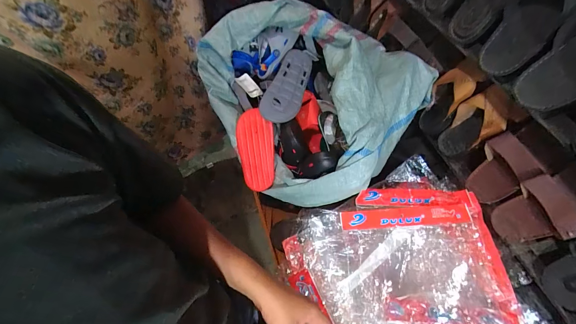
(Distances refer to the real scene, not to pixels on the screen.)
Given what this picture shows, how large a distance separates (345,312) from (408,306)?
0.127 metres

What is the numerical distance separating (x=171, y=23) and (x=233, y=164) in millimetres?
881

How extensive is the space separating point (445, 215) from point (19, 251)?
2.204 ft

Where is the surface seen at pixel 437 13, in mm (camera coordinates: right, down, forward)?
(334, -333, 604)

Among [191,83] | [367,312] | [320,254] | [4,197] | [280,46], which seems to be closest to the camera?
[4,197]

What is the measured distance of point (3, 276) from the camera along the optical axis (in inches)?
5.38

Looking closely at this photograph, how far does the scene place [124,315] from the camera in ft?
0.607

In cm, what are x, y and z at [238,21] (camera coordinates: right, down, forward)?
(-11.8, -33.6, 64.5)

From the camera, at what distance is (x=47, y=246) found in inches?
6.12

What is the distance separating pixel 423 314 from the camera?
1.756 ft

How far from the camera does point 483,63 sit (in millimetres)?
515

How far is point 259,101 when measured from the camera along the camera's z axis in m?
0.665

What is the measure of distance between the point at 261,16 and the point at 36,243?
65.7cm

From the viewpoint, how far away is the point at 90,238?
0.180m

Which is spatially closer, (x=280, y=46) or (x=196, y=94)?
(x=280, y=46)

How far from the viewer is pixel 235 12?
63.0 centimetres

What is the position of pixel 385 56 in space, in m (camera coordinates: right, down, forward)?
(0.250, -0.272, 0.697)

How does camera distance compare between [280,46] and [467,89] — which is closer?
[467,89]

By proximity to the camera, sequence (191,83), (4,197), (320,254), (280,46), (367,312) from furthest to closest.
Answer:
1. (191,83)
2. (280,46)
3. (320,254)
4. (367,312)
5. (4,197)

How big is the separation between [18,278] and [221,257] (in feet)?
0.975

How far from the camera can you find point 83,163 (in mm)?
202

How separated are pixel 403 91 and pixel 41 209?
664 mm
